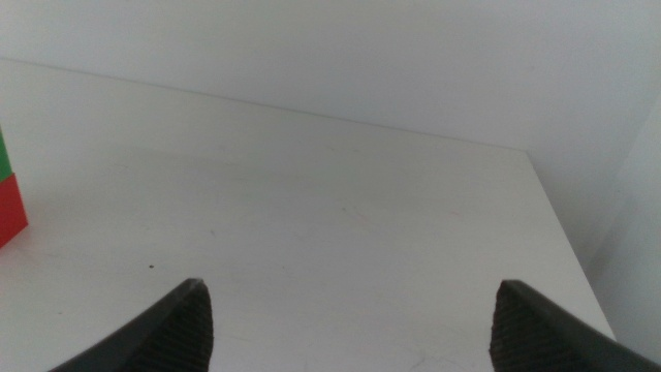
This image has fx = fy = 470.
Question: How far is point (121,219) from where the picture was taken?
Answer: 16.4 inches

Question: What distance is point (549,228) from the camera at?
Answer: 19.8 inches

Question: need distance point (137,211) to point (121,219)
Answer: 0.7 inches

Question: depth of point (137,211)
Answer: 16.9 inches

